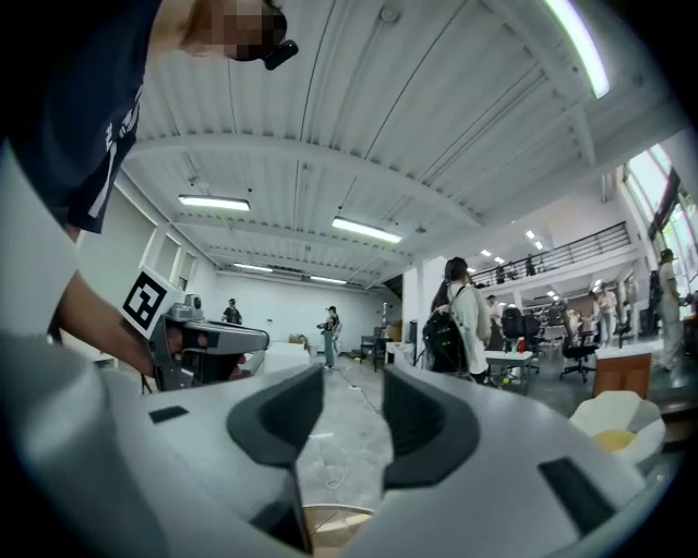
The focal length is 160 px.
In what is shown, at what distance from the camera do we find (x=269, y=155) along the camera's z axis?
1364mm

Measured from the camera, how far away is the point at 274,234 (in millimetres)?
3067

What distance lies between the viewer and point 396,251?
3.861 meters

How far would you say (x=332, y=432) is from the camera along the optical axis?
1.337 meters

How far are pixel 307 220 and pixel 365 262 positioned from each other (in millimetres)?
2248

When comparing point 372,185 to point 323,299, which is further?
point 323,299

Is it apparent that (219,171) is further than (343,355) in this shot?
No

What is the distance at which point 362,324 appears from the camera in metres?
5.862

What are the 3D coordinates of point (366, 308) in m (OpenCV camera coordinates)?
(0.550, 1.028, 6.022)

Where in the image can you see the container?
[326,529]

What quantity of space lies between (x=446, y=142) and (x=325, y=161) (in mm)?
1292

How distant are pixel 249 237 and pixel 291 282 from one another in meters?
2.305

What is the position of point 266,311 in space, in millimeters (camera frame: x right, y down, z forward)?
(-2891, 1010, 5149)

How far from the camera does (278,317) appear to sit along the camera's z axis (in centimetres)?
520.9

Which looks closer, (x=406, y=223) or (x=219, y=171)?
(x=219, y=171)

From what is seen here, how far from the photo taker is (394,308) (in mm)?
6264

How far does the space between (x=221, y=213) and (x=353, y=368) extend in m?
4.685

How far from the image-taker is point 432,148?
4.492ft
